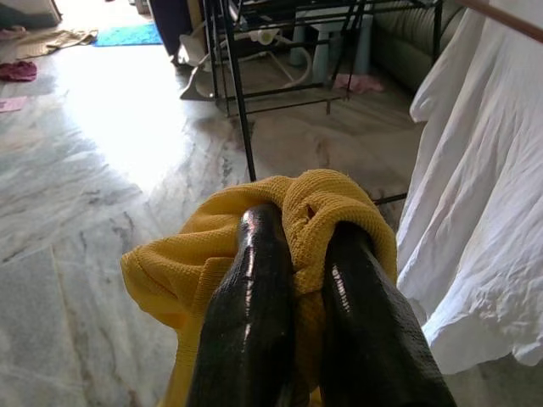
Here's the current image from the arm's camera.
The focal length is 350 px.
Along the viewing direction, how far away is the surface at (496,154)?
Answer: Maybe 0.531 m.
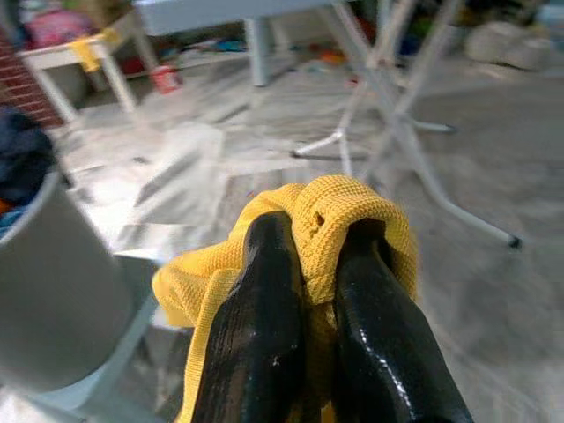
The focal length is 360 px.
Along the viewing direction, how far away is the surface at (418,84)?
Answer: Maybe 0.766 m.
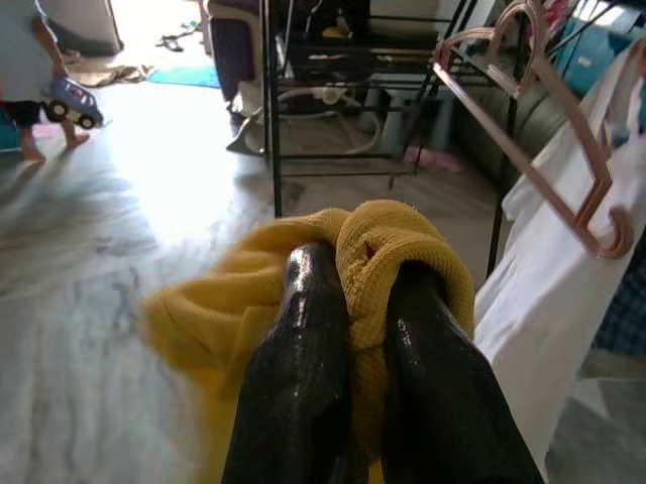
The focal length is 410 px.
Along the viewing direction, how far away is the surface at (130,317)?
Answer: Maybe 1.021 m.
